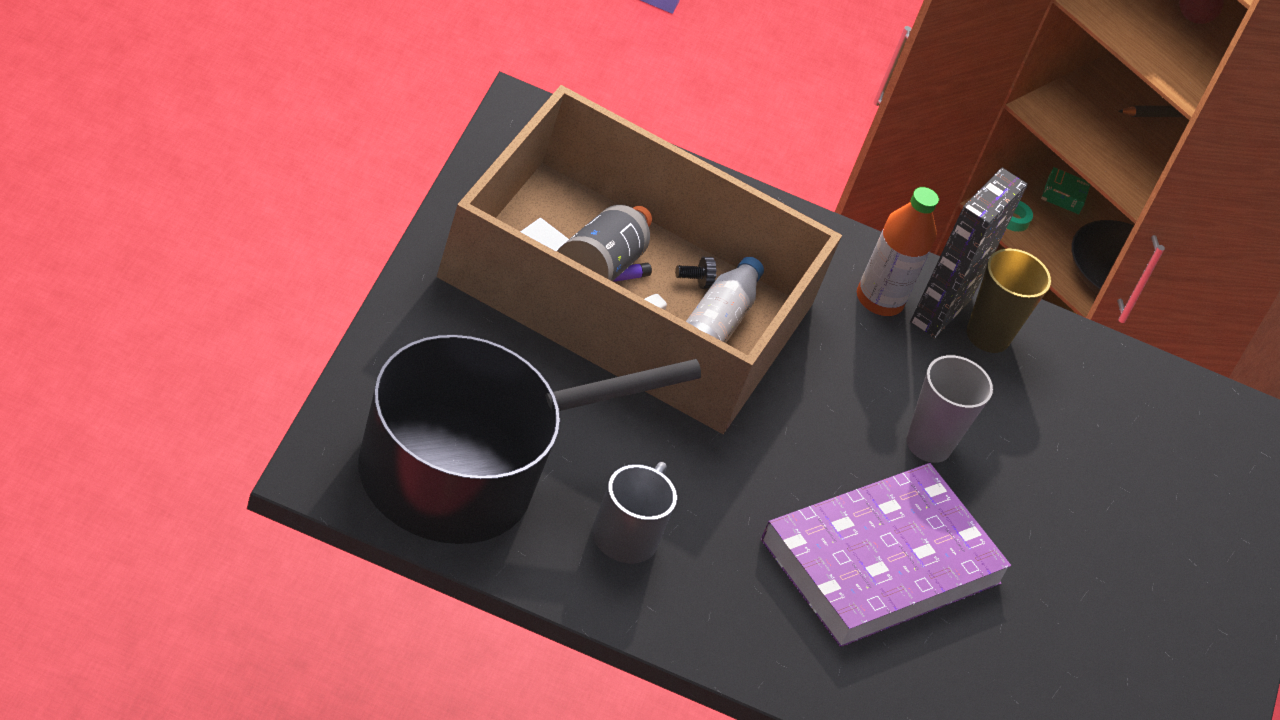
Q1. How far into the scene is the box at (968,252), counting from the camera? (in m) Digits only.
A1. 3.50

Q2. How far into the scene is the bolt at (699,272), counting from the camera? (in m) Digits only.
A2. 3.54

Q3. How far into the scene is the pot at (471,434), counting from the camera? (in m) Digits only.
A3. 3.31

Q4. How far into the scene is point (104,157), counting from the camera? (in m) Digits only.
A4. 4.76

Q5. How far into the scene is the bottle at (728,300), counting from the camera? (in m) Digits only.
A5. 3.48

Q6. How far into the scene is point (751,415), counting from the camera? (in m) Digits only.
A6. 3.44

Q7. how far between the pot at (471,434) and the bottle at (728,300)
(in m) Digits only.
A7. 0.37

